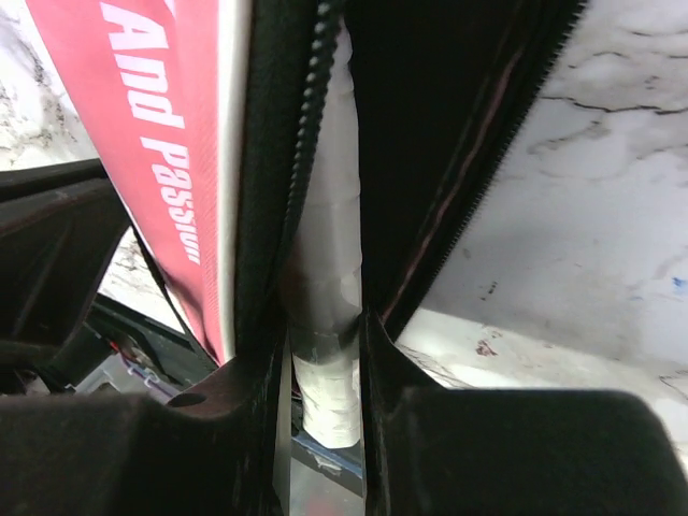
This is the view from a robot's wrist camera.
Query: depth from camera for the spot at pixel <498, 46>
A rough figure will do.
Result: ~8 centimetres
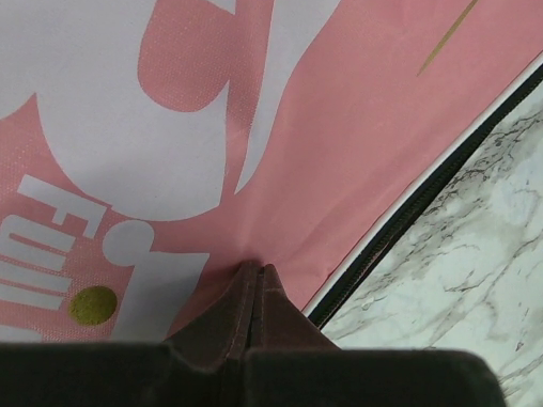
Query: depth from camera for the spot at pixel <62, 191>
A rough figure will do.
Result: ~12 centimetres
